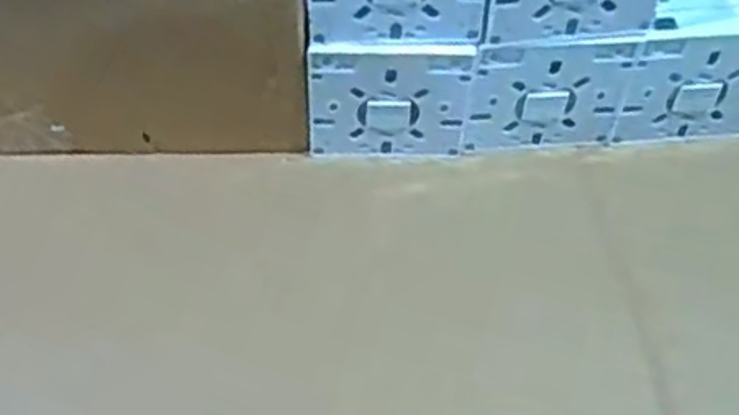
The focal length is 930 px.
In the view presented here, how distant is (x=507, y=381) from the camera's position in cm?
47.2

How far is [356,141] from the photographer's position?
0.529 m

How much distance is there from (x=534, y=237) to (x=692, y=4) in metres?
0.149

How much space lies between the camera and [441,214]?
51.7 cm

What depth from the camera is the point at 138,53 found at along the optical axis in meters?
0.476

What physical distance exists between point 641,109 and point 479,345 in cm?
16.5

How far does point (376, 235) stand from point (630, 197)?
0.471ft

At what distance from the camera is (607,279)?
19.35 inches

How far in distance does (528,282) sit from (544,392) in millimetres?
59

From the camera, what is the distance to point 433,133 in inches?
20.59

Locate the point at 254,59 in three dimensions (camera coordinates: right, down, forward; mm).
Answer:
(-58, -75, 471)

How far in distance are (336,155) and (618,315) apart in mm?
177

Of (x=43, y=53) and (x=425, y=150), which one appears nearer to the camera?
(x=43, y=53)

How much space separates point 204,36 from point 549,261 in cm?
21.5

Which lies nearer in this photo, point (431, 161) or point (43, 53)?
point (43, 53)

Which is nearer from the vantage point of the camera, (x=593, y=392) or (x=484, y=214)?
(x=593, y=392)

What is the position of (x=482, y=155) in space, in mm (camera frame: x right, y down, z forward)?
(66, -31, 544)

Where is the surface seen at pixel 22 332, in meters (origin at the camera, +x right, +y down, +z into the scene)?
(-0.177, 0.063, 0.478)

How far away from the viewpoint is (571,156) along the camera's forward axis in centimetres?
54.4

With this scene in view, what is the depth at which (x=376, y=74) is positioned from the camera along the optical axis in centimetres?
48.4

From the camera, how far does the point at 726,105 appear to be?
1.744 feet
